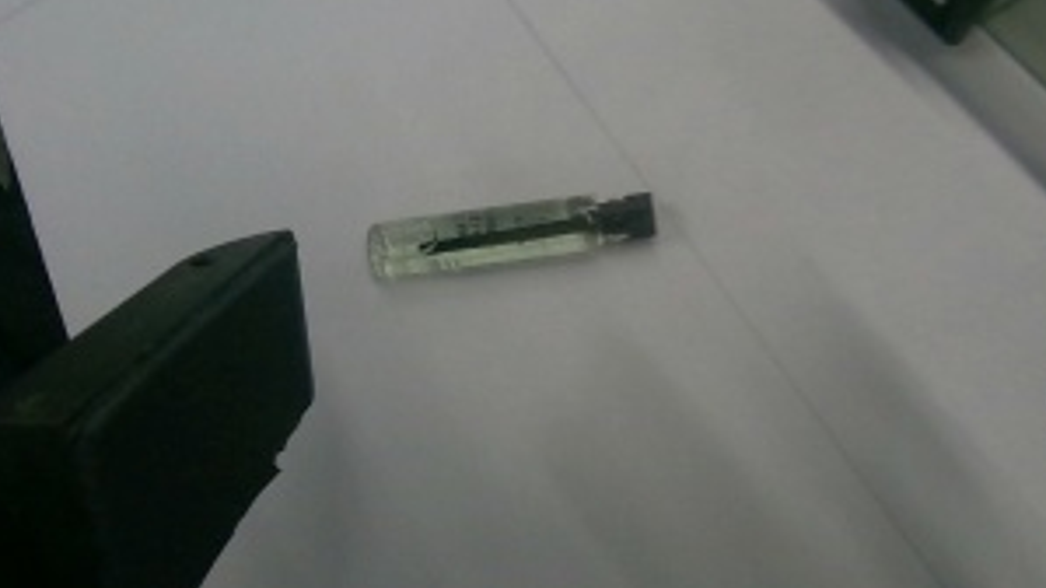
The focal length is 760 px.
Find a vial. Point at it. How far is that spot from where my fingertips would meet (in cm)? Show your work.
Where the fingertips would meet: pixel (667, 264), depth ≈ 11.2 cm
Vial: pixel (533, 229), depth ≈ 13.7 cm
Forward = object depth − fingertip depth = 13.7 − 11.2 = 2.5 cm
Right of the fingertips ≈ -2.2 cm
Down from the fingertips ≈ -0.5 cm
Distance = √(forward² + right² + down²) = √(2.5² + (-2.2)² + (-0.5)²) = 3.4 cm
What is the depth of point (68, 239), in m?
0.15
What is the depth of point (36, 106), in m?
0.17
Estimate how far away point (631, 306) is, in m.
0.14
